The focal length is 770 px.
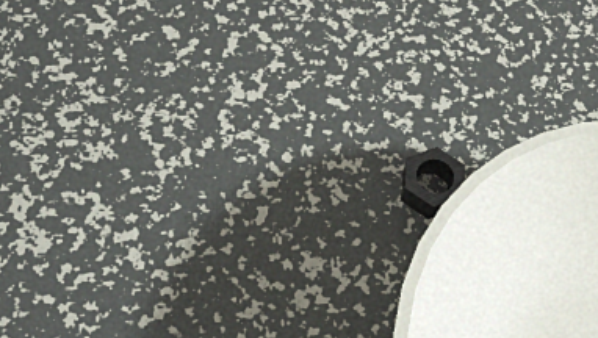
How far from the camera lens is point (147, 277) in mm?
200

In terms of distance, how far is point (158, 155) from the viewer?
8.53 inches

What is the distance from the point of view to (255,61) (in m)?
0.23

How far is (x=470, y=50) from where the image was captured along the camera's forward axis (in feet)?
0.78

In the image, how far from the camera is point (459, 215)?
0.18 meters

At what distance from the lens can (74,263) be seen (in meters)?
0.20
